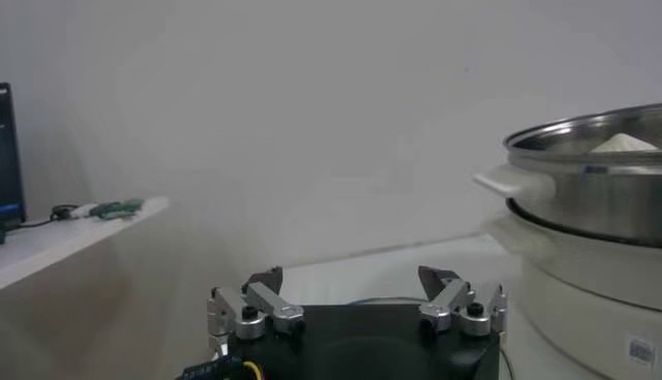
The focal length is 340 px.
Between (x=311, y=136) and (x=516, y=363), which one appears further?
(x=311, y=136)

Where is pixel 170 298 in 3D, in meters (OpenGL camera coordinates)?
(-0.368, -0.237, -0.757)

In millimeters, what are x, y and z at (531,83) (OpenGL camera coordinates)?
(361, 202, -618)

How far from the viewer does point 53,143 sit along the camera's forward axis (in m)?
0.680

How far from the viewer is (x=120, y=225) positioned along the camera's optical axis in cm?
46.1

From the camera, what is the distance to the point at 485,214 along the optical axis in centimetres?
68.3

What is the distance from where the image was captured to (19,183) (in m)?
0.588

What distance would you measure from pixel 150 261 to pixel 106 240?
10.4cm

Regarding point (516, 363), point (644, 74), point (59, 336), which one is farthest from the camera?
point (59, 336)

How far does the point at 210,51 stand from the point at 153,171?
0.876 ft

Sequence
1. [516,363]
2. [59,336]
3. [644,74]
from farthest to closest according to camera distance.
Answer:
[59,336], [644,74], [516,363]

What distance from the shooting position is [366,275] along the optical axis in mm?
616

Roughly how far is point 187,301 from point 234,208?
250 mm

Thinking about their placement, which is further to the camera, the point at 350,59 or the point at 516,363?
the point at 350,59

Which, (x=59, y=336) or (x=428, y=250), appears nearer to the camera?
(x=428, y=250)

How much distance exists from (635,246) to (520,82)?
45.2 cm

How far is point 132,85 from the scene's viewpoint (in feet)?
2.119

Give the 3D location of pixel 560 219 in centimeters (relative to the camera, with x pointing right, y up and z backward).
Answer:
(20.5, -2.4, -30.6)

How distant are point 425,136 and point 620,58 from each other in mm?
363

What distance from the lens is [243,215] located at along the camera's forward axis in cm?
70.3

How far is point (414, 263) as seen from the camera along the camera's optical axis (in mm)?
625

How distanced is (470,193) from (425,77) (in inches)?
9.50

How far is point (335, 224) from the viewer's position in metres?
0.701
